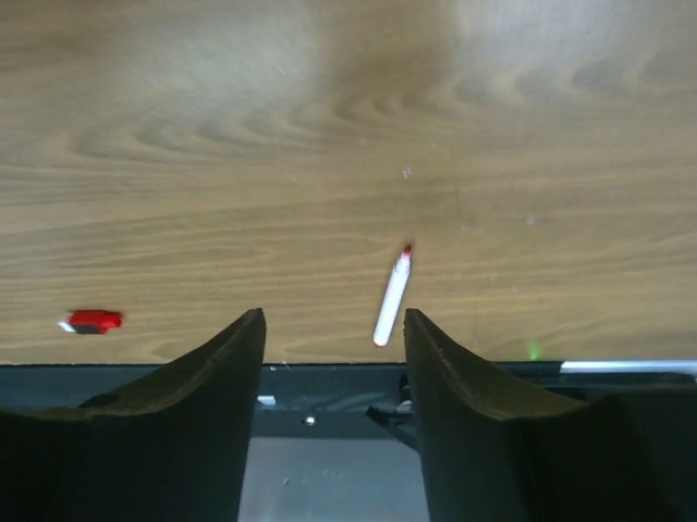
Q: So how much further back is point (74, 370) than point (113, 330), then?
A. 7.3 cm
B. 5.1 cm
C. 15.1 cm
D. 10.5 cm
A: B
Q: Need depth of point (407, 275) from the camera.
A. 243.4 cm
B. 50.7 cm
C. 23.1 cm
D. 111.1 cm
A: C
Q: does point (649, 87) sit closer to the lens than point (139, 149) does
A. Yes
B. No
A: A
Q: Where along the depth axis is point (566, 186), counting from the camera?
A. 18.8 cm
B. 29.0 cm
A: A
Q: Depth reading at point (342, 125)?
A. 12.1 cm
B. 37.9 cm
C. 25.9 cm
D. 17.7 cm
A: D
